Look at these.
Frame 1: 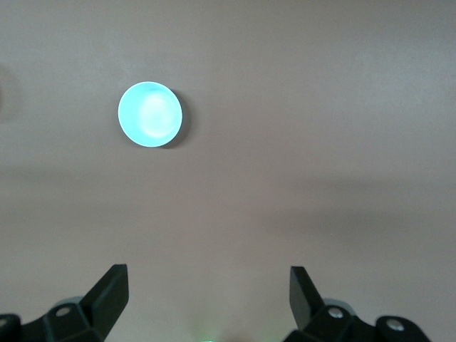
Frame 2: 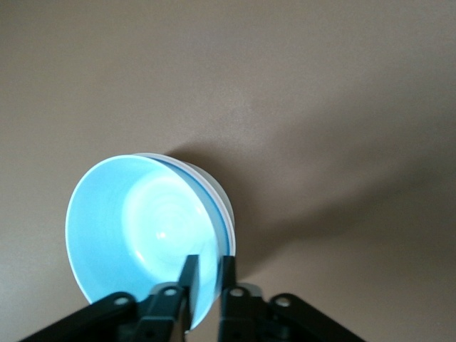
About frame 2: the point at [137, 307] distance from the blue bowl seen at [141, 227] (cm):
11.0
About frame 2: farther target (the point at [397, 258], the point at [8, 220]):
point at [8, 220]
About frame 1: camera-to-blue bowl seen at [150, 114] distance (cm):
55.1
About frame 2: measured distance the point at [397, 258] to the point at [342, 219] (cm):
4.6
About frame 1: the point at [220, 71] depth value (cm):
53.5
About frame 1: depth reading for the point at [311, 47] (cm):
52.3
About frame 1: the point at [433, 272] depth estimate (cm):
61.0
